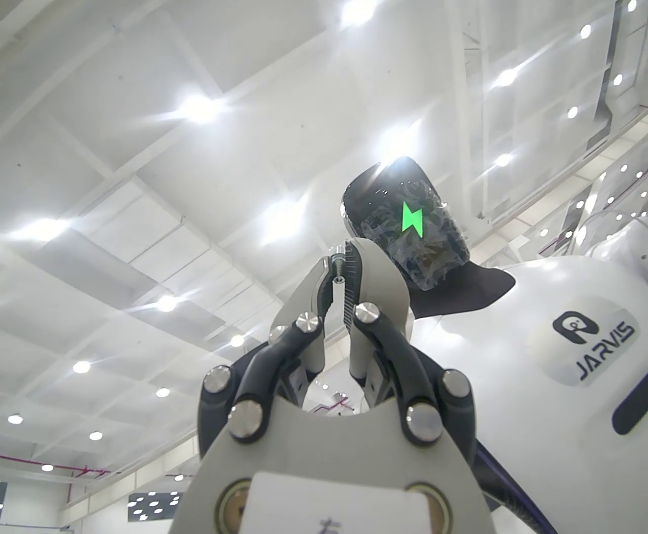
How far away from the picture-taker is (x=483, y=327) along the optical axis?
10.76 inches

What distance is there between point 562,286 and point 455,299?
114 millimetres

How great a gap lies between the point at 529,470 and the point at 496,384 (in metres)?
0.074

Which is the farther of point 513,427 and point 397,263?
point 397,263

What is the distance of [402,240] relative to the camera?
37.2cm

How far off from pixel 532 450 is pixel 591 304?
14.8cm

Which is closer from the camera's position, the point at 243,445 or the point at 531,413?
the point at 243,445

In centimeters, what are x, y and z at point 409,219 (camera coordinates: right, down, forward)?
(11.7, -5.2, 37.2)

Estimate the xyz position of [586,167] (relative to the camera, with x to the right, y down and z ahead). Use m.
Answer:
(3.969, -1.333, 3.642)

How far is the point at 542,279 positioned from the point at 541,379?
0.125 meters

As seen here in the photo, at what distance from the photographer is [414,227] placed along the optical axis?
0.369 metres

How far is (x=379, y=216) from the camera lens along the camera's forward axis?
0.383m

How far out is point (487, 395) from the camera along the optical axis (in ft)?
0.762

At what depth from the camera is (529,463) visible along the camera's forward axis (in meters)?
0.196

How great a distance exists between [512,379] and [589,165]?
534.3 centimetres

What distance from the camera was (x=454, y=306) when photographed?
32.9cm

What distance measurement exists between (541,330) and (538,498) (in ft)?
0.484

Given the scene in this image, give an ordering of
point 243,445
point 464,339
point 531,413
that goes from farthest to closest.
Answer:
1. point 464,339
2. point 531,413
3. point 243,445

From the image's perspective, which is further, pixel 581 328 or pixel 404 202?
pixel 404 202

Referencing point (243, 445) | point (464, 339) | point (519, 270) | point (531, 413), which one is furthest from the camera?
point (519, 270)

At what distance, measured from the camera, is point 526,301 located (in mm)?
262

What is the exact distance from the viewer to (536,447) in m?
0.194

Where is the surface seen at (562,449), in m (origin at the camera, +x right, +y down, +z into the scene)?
(0.188, 0.163, 0.182)
